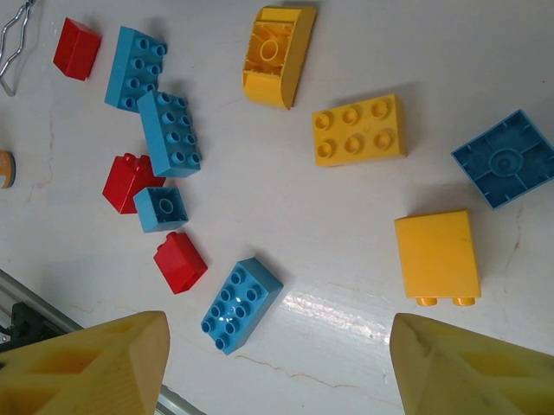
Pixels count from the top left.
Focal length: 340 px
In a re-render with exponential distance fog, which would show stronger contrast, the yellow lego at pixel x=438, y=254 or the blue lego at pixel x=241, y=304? the yellow lego
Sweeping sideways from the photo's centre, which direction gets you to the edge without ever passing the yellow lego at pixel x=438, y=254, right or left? left
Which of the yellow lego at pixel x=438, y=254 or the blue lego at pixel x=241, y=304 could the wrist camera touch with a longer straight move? the blue lego
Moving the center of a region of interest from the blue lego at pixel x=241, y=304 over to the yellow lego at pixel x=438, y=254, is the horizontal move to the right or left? right
